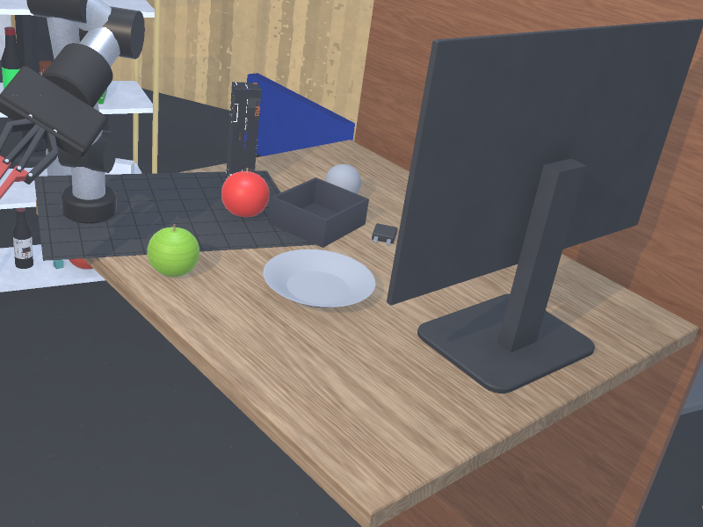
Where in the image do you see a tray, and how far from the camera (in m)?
(322, 205), 1.501 m

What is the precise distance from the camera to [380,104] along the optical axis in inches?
69.34

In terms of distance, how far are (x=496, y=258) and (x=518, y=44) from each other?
0.285 metres

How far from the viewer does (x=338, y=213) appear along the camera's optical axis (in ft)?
4.519

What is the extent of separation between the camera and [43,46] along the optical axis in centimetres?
363.1

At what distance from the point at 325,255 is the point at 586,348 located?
41.4 centimetres

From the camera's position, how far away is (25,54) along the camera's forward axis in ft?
11.790

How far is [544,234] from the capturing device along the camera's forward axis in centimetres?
107.3

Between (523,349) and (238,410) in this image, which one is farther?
(238,410)

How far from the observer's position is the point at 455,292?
4.274 feet

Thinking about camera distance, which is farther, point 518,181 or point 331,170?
point 331,170

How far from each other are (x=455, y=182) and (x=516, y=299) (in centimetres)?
24.8

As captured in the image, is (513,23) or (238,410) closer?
(513,23)

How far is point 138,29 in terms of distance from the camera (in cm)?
117.4

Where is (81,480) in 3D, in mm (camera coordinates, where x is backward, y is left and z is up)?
(-2136, 685, -549)

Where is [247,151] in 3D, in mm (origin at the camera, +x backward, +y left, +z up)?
(-1487, 184, 198)

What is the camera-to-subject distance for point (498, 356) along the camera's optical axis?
45.18 inches

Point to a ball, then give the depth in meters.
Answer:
(344,177), 1.500 meters

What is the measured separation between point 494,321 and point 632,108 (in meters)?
0.350
